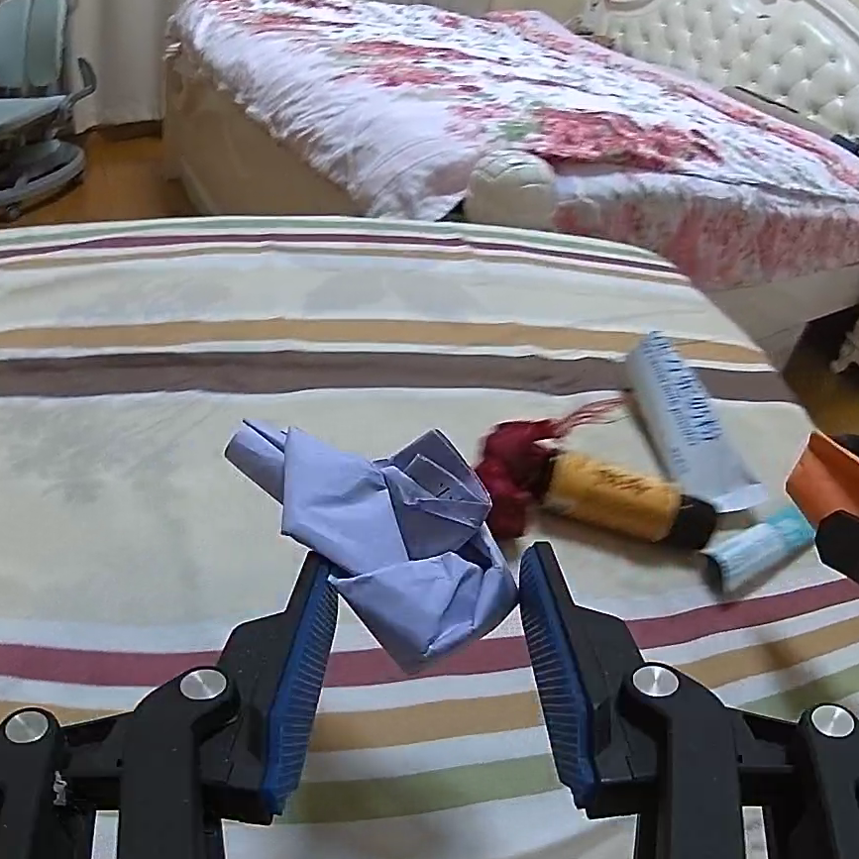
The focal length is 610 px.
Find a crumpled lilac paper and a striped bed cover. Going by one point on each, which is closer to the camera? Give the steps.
Crumpled lilac paper: at (390, 521), depth: about 11.5 cm
Striped bed cover: at (24, 397), depth: about 22.8 cm
Depths: 11.5 < 22.8
Answer: crumpled lilac paper
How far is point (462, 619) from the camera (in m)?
0.109
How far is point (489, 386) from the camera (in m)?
0.280
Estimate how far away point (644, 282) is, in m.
0.404
